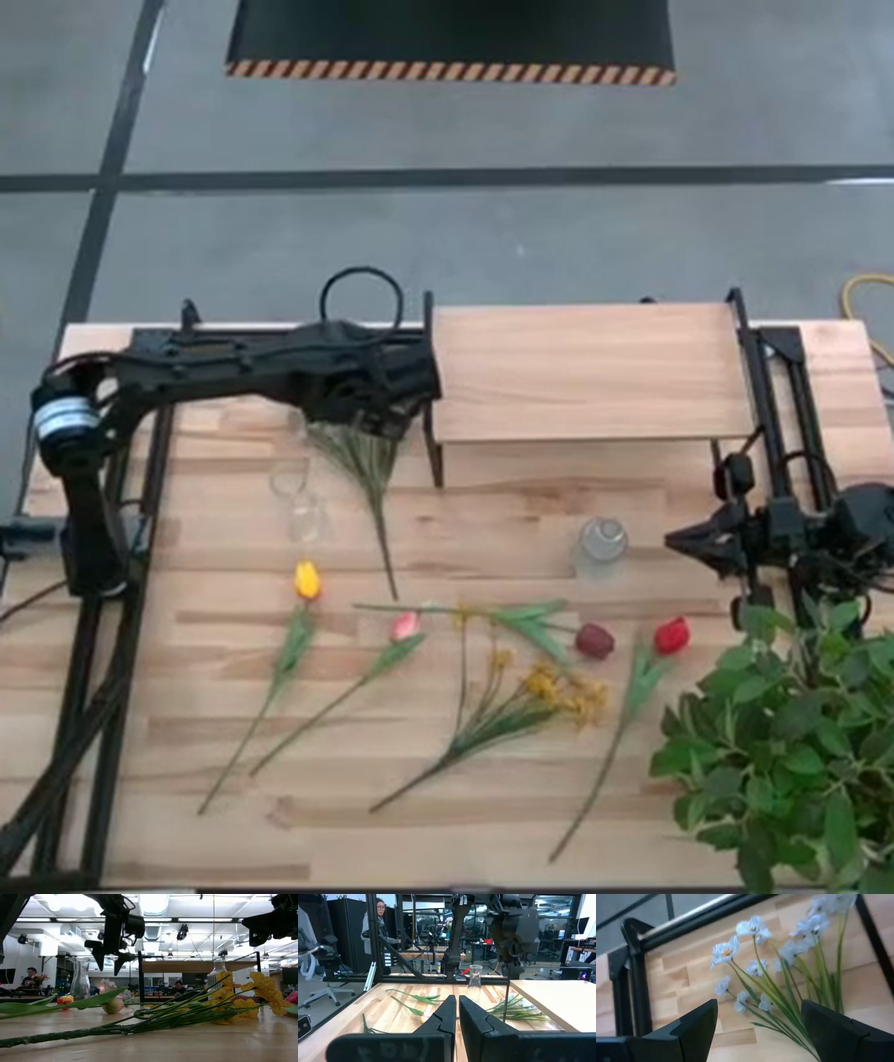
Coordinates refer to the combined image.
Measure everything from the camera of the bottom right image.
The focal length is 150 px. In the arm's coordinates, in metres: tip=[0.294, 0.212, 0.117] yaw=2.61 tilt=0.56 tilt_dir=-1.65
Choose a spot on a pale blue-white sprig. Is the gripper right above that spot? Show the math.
Pale blue-white sprig: pixel (788, 986)
Spot straight below the gripper: (773, 1004)
Error right in the picture ≈ 0.019 m
Error up in the picture ≈ 0.024 m
Picture right, in the arm's axes = (cos(yaw), sin(yaw)) = (cos(2.61), sin(2.61)) = (-0.862, 0.507)
Picture up, in the arm's axes = (-sin(yaw), cos(yaw)) = (-0.507, -0.862)
Move = error right × picture right + error up × picture up = 0.019 × (-0.862, 0.507) + 0.024 × (-0.507, -0.862) = (-0.029, -0.011) m
Goal = tip + move = (0.294, 0.212) + (-0.029, -0.011) = (0.265, 0.201) m
Distance to move = √((-0.029)² + (-0.011)²) = 0.031 m
Lined up (within 0.02 m)? 0.031 ≥ 0.02, so no
